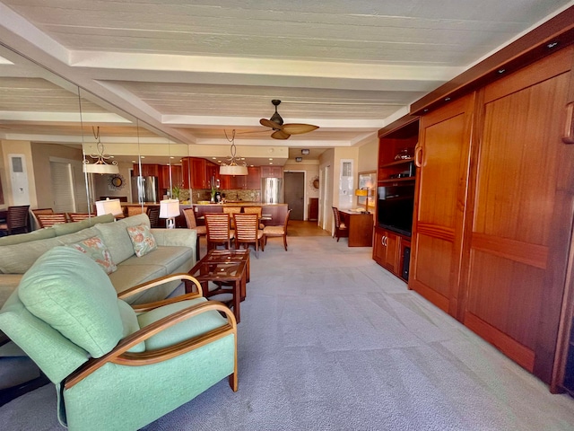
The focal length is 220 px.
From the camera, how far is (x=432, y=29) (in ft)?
5.87

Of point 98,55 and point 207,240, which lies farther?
point 207,240

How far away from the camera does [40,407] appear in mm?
1336

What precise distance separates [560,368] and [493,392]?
1.46 ft

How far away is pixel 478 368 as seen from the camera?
5.45 ft

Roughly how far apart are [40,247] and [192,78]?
81.3 inches

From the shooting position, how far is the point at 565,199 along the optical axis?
1.39 metres

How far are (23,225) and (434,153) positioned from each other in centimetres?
468

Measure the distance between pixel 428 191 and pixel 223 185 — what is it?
6.54 metres

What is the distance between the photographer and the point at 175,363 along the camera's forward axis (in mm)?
1184

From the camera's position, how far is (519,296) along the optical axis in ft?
5.52

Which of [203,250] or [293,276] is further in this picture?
[203,250]

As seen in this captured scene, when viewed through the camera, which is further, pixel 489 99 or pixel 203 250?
pixel 203 250

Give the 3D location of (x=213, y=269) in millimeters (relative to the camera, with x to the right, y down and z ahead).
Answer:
(-822, 603, 2463)

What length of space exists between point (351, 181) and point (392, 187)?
2807 millimetres

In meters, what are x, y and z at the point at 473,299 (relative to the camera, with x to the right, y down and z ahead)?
(1.74, 0.78, 2.07)

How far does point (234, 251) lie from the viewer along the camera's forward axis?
3.07 metres

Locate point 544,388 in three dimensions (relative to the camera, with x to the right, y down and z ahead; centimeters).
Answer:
(174, 117, 150)

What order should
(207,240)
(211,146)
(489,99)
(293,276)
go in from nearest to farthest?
(489,99)
(293,276)
(207,240)
(211,146)

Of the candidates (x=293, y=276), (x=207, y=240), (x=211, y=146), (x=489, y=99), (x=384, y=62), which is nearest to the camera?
(x=489, y=99)

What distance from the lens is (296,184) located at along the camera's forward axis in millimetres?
9586

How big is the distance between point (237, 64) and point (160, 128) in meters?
2.69

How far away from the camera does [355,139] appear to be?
18.4ft
